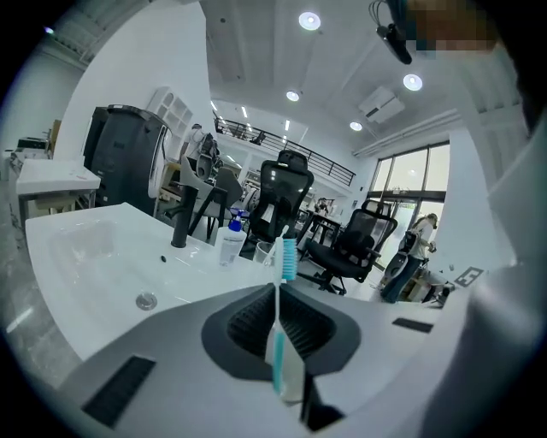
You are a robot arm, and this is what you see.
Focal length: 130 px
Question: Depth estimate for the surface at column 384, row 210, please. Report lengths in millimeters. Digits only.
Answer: 1070

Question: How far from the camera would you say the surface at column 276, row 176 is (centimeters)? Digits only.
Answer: 108.3

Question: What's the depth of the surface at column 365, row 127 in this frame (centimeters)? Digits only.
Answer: 373.6

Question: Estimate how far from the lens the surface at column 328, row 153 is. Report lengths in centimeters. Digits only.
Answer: 499.9

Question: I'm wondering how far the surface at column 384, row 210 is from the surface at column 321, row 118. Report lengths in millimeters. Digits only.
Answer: 5217

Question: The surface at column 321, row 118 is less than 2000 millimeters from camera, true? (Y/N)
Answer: N

